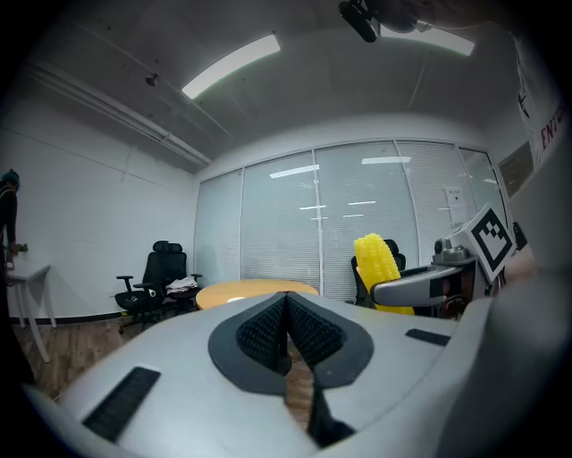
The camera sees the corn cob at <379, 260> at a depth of 0.14 m.
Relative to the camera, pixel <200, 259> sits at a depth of 2.07 m.
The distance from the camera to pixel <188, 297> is 1.55 m.
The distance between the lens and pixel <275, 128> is 1.84 m.
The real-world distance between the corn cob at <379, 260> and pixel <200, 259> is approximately 2.54 m.
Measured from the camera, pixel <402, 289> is 0.11 m away.
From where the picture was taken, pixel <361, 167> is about 1.36 m away.
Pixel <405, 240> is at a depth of 1.12 m.
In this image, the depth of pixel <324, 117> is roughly 1.58 m.
